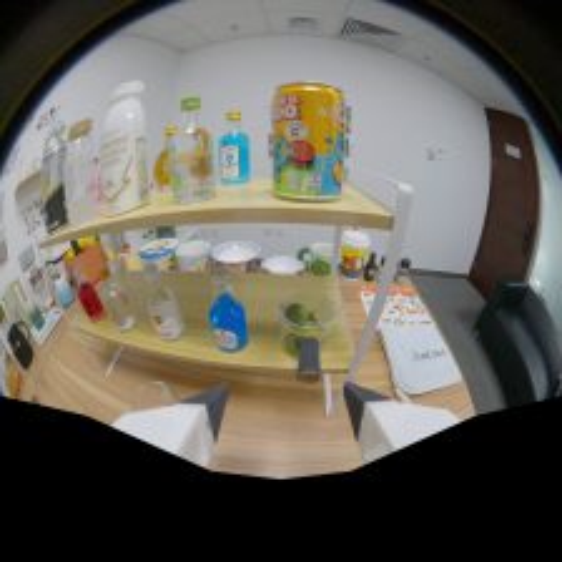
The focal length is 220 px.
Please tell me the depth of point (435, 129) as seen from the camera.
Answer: Approximately 127.8 cm.
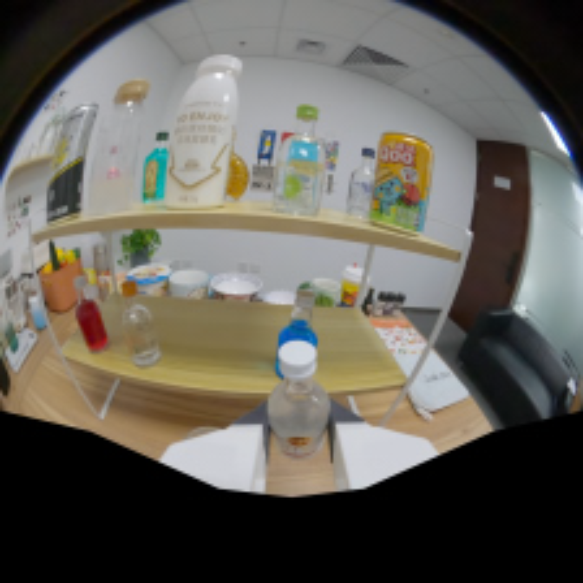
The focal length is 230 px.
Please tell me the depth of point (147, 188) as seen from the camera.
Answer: Approximately 22.3 cm.
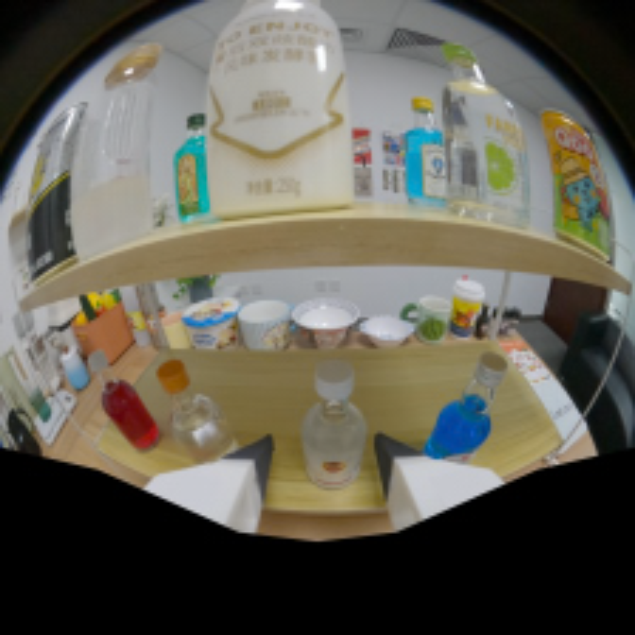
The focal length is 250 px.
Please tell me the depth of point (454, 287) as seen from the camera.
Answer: Approximately 53.8 cm.
